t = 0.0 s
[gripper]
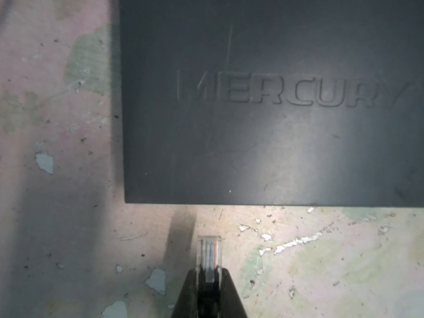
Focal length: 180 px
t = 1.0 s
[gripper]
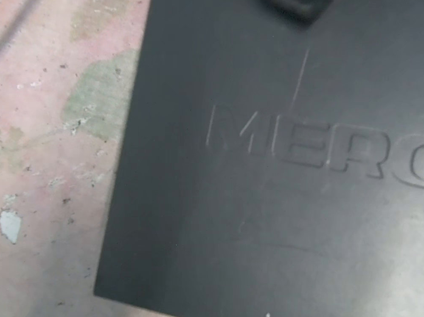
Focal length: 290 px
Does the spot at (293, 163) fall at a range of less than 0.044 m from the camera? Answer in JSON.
{"value": false}
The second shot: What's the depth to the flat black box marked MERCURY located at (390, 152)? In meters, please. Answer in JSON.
{"value_m": 0.093}
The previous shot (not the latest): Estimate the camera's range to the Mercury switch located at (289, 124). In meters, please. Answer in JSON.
{"value_m": 0.101}
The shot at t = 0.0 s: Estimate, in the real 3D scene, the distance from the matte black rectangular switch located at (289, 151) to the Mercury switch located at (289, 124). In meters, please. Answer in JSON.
{"value_m": 0.014}
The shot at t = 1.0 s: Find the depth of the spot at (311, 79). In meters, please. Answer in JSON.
{"value_m": 0.104}
